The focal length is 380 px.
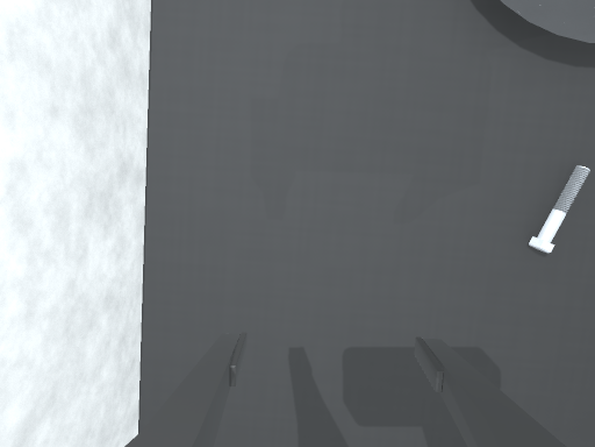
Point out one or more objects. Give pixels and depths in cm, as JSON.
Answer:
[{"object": "bolt", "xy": [559, 211], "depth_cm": 23.3}]

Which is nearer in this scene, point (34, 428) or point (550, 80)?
point (550, 80)

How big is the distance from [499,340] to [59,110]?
0.591 m

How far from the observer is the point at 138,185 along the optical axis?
799mm

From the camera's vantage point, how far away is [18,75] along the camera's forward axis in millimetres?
454

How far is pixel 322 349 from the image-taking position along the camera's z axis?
0.842 feet

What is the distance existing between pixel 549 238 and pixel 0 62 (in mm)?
556

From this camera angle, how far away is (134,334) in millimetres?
832

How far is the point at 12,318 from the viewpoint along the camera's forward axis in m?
0.475

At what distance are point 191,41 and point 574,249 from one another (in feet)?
0.904

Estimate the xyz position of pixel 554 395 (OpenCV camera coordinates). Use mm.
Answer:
(172, 114, 255)

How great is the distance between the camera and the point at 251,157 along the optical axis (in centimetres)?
24.4

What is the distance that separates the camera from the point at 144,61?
2.564ft

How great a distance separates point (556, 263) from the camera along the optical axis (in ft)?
0.806

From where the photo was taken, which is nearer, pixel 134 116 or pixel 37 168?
pixel 37 168

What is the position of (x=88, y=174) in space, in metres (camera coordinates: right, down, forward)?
(-0.335, -0.079, 0.615)

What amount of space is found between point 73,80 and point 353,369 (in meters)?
0.563

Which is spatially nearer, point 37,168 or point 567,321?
point 567,321
